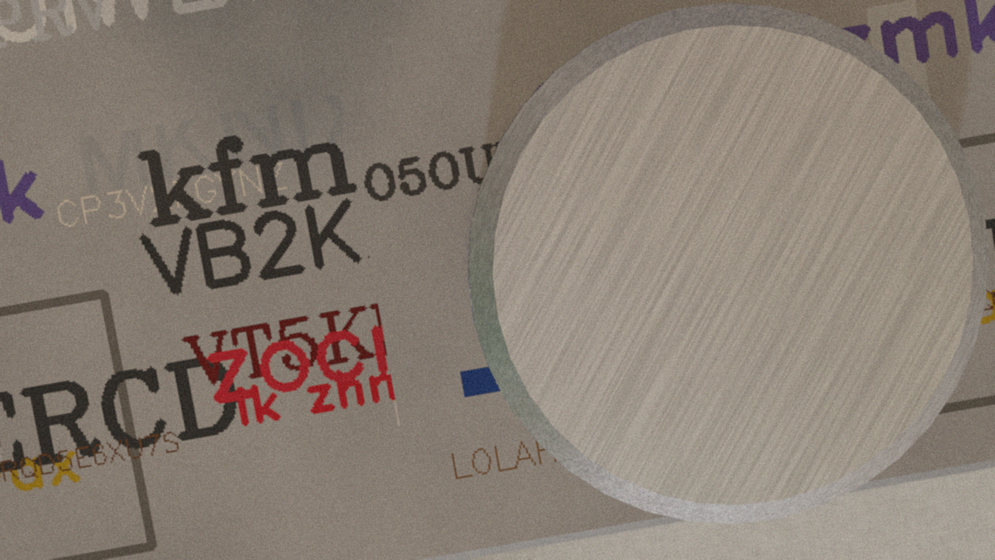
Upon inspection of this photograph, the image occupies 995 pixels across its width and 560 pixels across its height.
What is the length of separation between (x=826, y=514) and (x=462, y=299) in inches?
31.34

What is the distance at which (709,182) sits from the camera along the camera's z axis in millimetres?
214

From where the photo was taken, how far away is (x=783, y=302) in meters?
0.21

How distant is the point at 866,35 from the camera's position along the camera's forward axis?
0.25 m

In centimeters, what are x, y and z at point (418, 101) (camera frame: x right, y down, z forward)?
(-1.5, -3.3, 24.8)

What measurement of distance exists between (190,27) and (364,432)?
82 millimetres

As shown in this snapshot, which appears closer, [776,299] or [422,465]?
[776,299]

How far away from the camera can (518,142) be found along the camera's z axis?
0.21 meters

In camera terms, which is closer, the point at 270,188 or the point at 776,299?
the point at 776,299

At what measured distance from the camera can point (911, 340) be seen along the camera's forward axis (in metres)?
0.22

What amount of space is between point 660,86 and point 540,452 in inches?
3.00

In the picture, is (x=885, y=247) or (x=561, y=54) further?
(x=561, y=54)

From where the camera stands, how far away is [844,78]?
21.3cm

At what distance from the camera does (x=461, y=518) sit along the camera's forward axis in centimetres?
25.3

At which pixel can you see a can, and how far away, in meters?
(727, 263), 0.215 meters

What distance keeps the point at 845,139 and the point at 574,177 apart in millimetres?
44

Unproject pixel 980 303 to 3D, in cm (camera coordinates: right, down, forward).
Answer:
(7.9, 0.4, 21.8)

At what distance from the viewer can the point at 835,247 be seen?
215 millimetres
